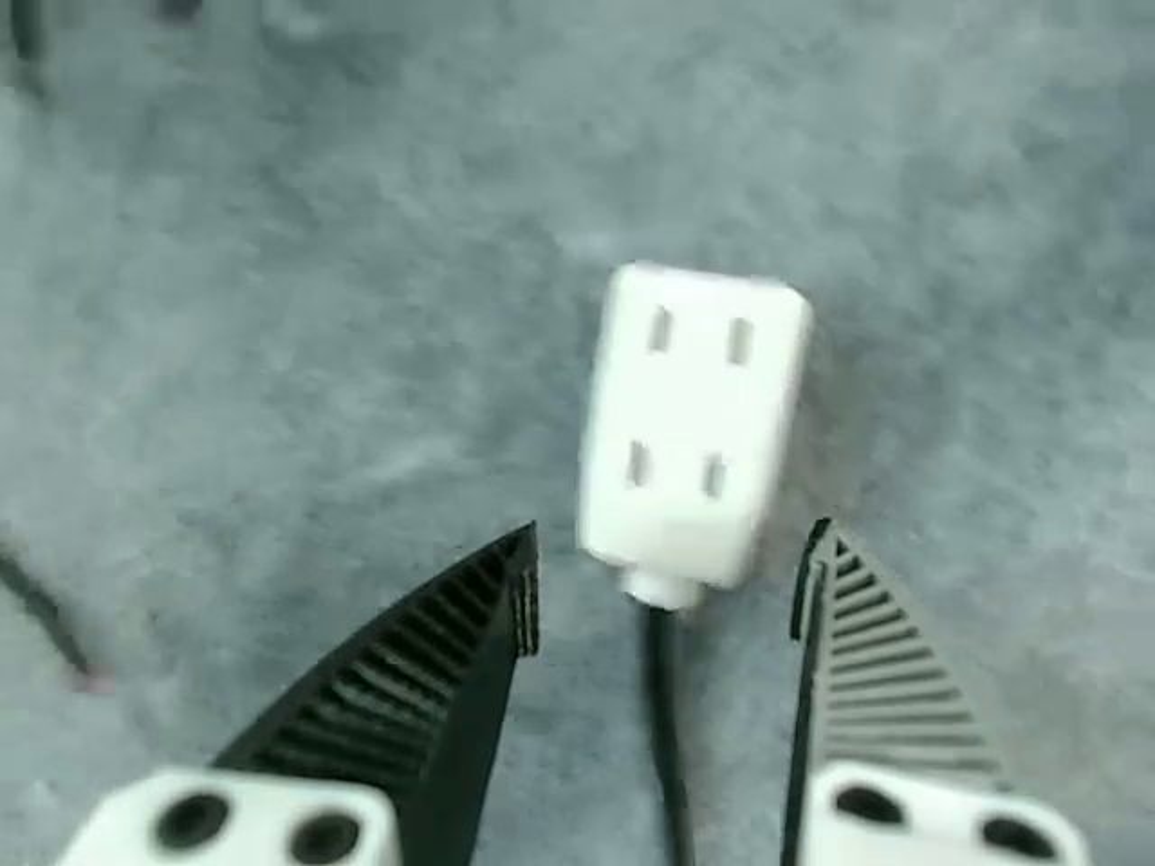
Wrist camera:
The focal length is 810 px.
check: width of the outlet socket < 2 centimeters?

nope

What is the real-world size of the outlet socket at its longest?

Maybe 4.8 centimeters.

